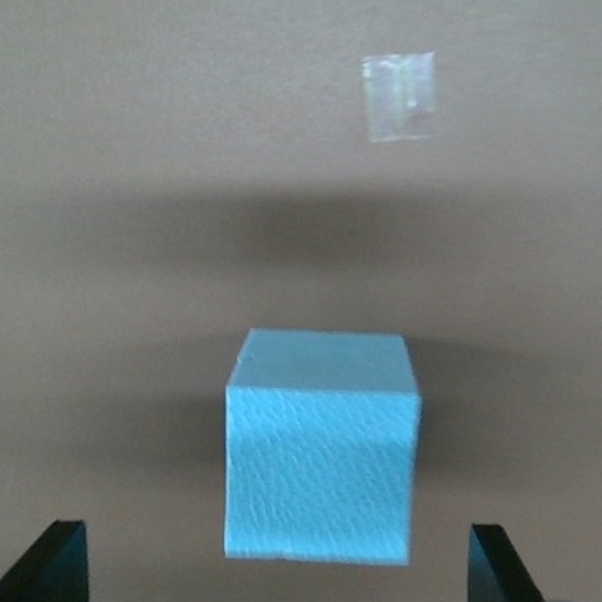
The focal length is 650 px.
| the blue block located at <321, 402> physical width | 6 centimetres |
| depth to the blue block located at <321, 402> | 21 centimetres |
